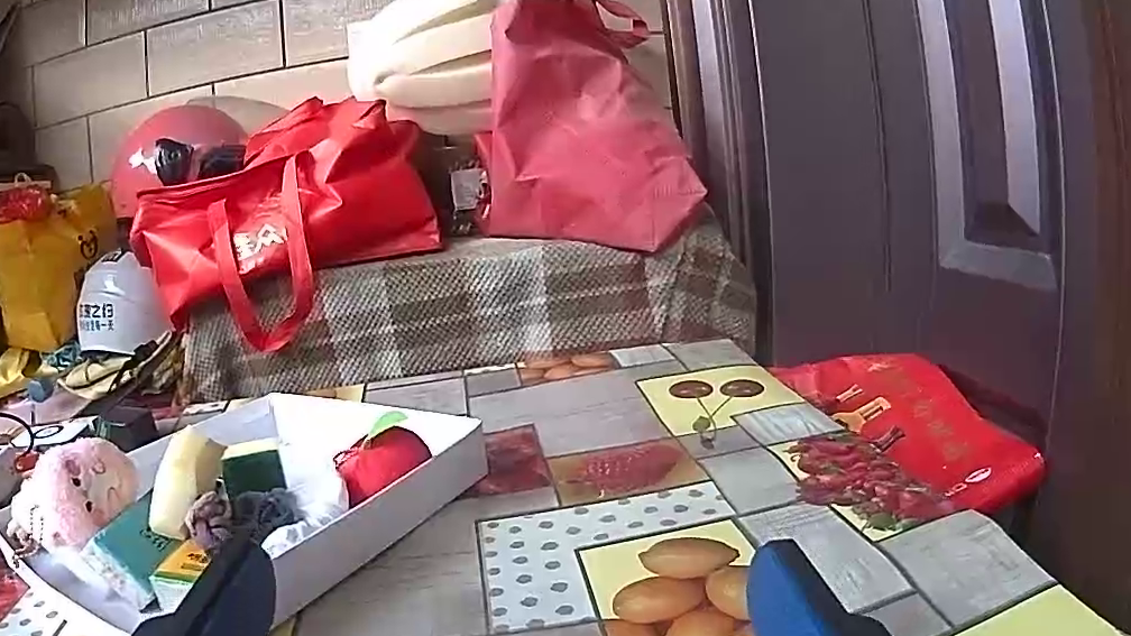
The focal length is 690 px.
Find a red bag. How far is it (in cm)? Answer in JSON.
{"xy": [584, 153], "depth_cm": 79.9}
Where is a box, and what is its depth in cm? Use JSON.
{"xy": [309, 426], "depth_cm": 60.4}
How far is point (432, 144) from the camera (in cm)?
100.0
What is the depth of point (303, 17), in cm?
107.9
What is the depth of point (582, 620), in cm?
33.7
